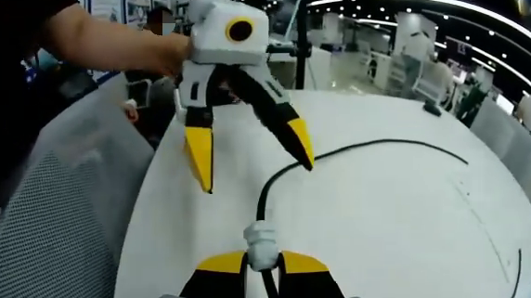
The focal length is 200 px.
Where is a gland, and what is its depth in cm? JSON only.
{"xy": [263, 245], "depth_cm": 10.9}
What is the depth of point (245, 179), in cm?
28.2
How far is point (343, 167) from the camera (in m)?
0.30
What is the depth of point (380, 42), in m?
3.64
